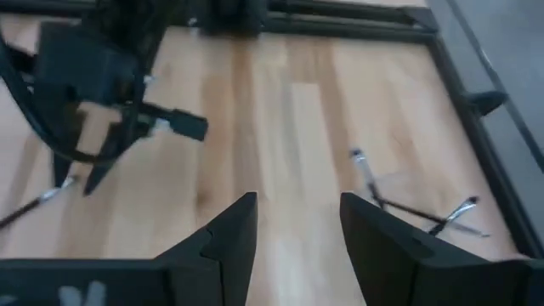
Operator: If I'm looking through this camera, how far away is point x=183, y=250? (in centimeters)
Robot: It's 6.1 centimeters away.
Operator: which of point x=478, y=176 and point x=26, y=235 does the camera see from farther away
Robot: That's point x=478, y=176.
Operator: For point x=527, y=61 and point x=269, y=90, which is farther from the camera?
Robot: Point x=527, y=61 is further away.
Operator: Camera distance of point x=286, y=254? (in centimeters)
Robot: Around 29.8 centimeters.
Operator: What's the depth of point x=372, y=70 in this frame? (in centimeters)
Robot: I'd say 44.6 centimeters.
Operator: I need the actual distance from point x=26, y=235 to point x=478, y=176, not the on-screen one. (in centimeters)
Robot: That's roughly 54.5 centimeters.
